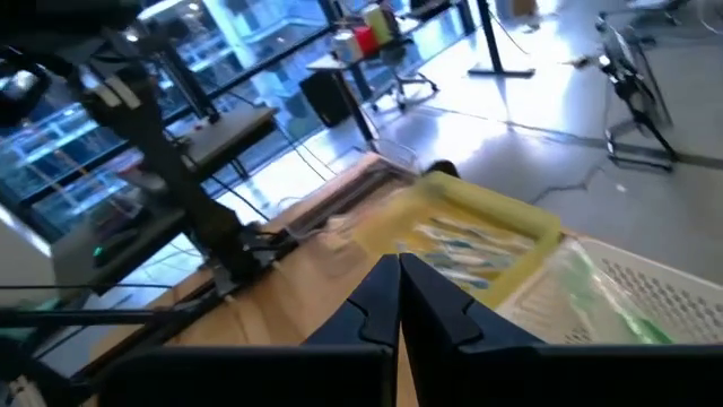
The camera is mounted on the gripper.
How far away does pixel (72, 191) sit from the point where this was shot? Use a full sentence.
Looking through the camera, pixel (72, 191) is about 10.0 feet away.
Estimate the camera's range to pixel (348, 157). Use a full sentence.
Along the camera's viewing axis, pixel (348, 157) is 10.3 feet out.
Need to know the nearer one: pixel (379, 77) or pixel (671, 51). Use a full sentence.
Comparing pixel (379, 77) and pixel (671, 51), the smaller distance from the camera belongs to pixel (671, 51).
